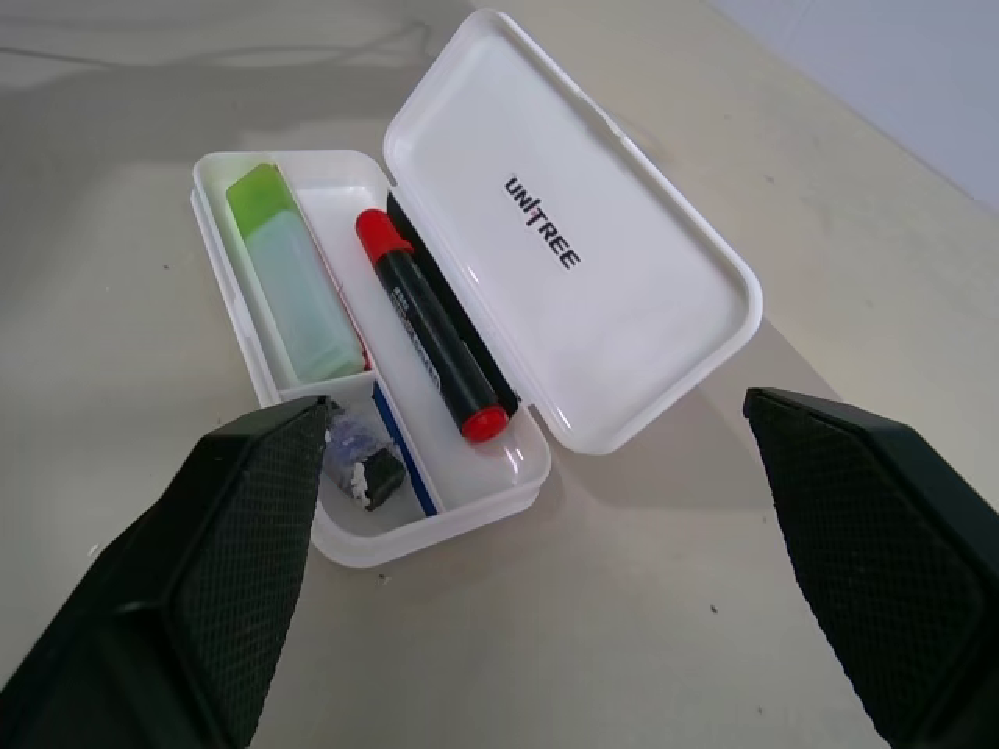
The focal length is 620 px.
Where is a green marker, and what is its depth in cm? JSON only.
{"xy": [323, 350], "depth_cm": 21.6}
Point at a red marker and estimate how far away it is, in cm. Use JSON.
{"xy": [479, 417], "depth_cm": 21.4}
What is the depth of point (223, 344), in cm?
22.9
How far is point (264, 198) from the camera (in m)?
0.252
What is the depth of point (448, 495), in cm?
20.7
